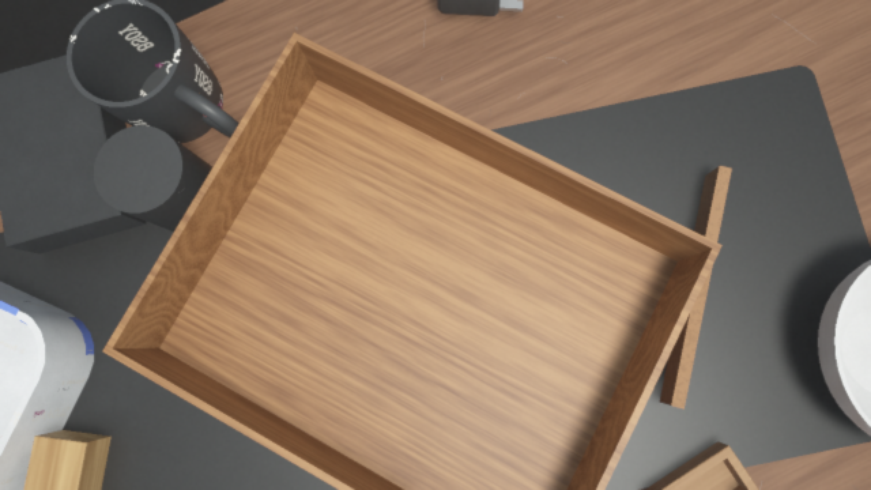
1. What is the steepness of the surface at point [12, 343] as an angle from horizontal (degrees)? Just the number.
0
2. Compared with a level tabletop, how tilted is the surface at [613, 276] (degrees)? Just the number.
0
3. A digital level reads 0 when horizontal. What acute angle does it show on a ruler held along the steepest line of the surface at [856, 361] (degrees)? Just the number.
0
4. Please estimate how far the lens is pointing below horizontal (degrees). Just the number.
81
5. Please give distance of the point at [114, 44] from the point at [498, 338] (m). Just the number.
0.325
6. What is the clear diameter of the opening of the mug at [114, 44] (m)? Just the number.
0.065
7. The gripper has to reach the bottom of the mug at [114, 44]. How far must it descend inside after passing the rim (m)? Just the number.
0.076
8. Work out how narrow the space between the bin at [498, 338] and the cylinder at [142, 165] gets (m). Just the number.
0.010
